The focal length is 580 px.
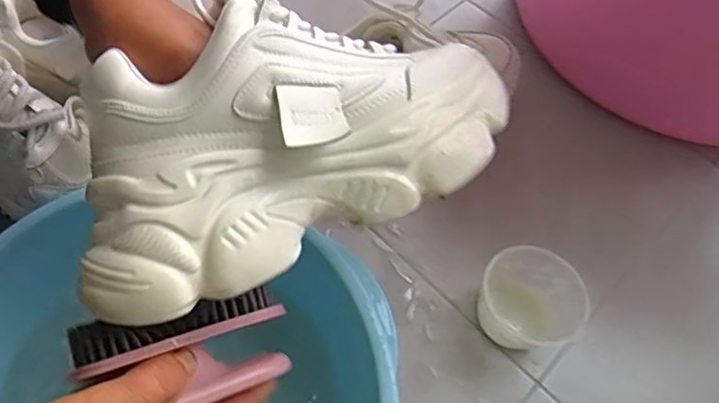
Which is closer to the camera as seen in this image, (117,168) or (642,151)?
(117,168)

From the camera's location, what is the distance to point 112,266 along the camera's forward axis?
24.5 cm

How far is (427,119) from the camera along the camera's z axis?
29.6 centimetres

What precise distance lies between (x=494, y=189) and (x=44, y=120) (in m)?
0.411

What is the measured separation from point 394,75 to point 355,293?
0.517 ft

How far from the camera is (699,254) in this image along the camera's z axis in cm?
61.8

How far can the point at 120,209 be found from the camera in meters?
0.253

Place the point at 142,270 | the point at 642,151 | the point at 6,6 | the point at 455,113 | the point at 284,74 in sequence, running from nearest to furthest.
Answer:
the point at 142,270
the point at 284,74
the point at 455,113
the point at 6,6
the point at 642,151

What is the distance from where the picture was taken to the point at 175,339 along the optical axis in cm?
26.8

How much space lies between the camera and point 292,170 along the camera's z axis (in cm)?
27.5

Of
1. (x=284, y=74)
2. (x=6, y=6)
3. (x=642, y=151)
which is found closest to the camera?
(x=284, y=74)

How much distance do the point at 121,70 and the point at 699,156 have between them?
0.572 m

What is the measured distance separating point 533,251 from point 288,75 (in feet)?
0.936

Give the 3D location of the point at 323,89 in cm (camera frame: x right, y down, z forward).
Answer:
(-1.8, -5.4, 27.6)

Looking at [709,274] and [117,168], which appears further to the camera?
[709,274]

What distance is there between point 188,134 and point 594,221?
0.452 m

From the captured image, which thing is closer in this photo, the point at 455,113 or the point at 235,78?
the point at 235,78

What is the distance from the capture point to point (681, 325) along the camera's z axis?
0.641 m

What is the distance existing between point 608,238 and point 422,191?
1.253ft

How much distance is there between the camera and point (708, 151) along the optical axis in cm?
62.9

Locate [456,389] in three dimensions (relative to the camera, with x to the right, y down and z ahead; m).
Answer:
(0.072, 0.145, 0.482)

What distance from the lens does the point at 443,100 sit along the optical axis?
11.93 inches

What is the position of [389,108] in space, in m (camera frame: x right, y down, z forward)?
(0.014, -0.047, 0.291)
